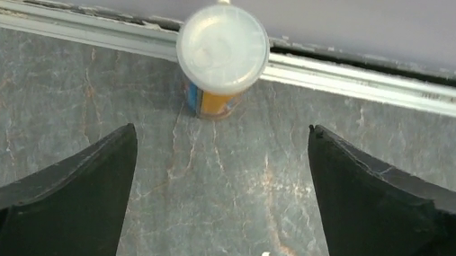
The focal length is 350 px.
distance from camera to the white lid? Measure in mm. approx. 249 millimetres
How wide does the white lid measure? Measure in mm. approx. 65 millimetres
